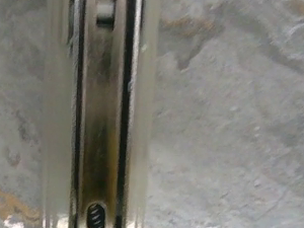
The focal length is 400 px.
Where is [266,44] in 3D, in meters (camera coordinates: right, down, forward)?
(0.035, -0.022, 0.133)

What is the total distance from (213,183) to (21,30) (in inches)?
3.22

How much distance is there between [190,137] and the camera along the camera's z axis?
0.136 m

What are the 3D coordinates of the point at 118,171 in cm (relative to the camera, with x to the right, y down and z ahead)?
(-0.9, 1.5, 9.9)

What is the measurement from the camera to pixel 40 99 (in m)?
0.126

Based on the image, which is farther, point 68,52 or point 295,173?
point 295,173

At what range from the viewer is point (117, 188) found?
9.9 cm

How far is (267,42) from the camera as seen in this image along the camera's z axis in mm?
133

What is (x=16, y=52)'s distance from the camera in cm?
12.2

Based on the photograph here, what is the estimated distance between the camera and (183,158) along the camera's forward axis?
13.7cm

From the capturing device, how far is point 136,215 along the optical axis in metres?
0.137

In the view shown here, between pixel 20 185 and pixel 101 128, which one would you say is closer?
pixel 101 128

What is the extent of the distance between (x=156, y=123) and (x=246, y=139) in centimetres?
3.1

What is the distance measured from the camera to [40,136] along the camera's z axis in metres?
0.129

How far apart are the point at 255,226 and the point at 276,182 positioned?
0.058ft

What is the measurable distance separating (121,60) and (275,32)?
0.060m

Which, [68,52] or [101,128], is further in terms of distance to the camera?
[68,52]
